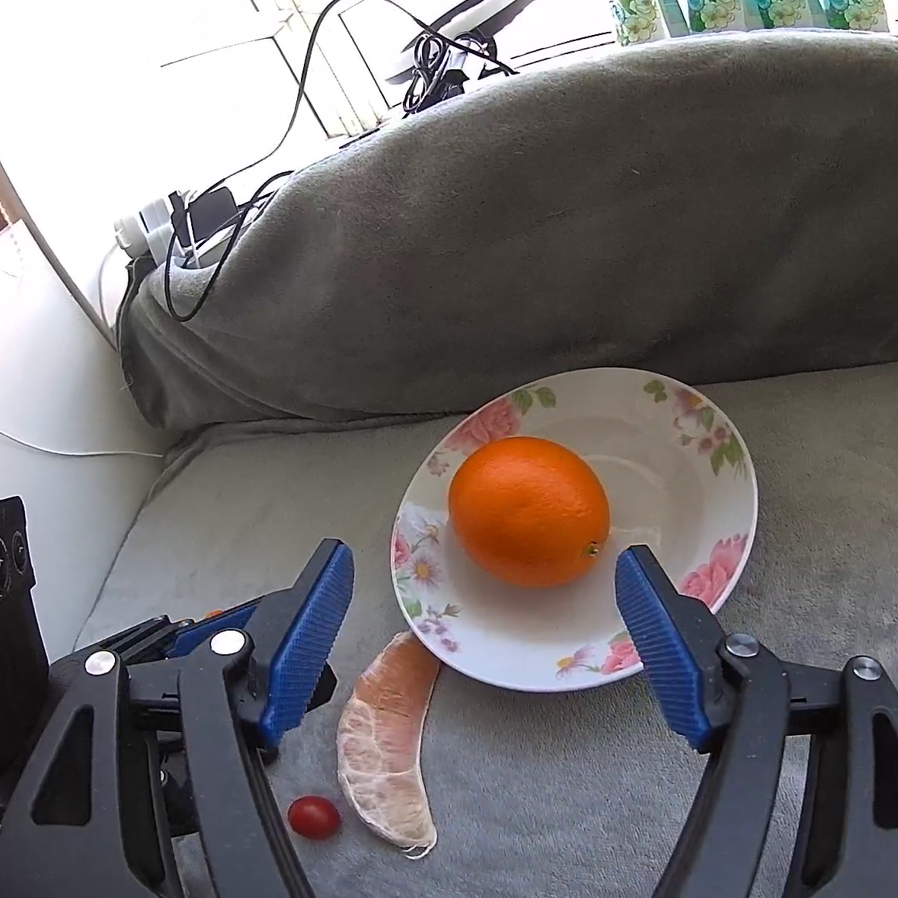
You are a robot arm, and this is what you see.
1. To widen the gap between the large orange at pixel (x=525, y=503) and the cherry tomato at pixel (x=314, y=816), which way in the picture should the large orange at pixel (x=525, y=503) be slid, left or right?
right
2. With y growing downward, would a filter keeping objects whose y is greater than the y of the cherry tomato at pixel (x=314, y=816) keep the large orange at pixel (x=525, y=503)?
no
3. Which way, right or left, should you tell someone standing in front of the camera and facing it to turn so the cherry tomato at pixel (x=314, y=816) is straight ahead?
right
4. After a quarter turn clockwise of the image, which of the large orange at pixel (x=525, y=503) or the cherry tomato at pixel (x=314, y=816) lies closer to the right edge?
the large orange
